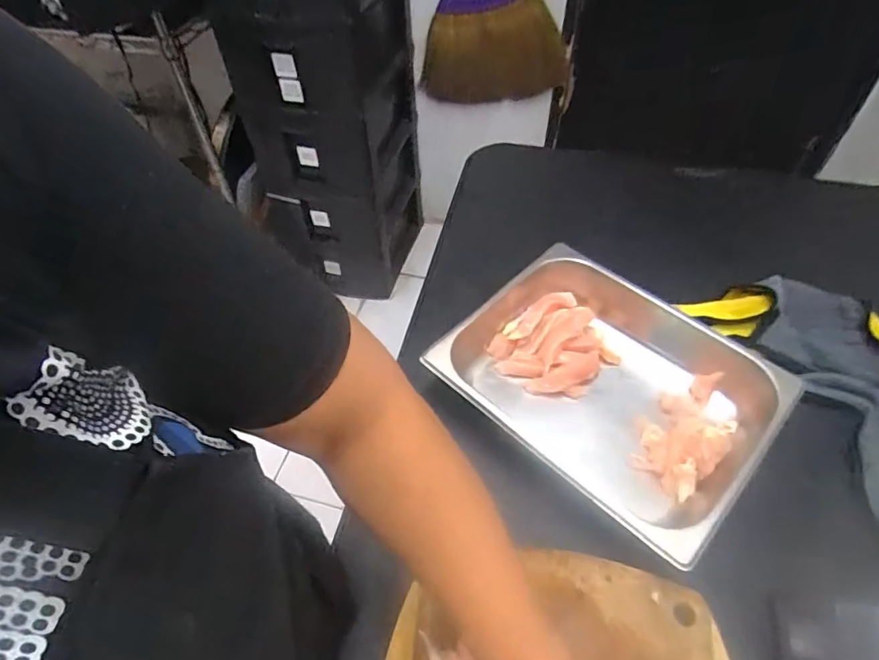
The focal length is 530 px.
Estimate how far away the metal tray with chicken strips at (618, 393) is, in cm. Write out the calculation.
Opposite edges: (455, 325), (734, 505)
True size ≈ 37.9 cm
Size in the image = √((734 − 455)² + (505 − 325)²) = 332 px
Depth = focal length × true size ÷ size in the image = 530 × 37.9 ÷ 332 = 60.5 cm
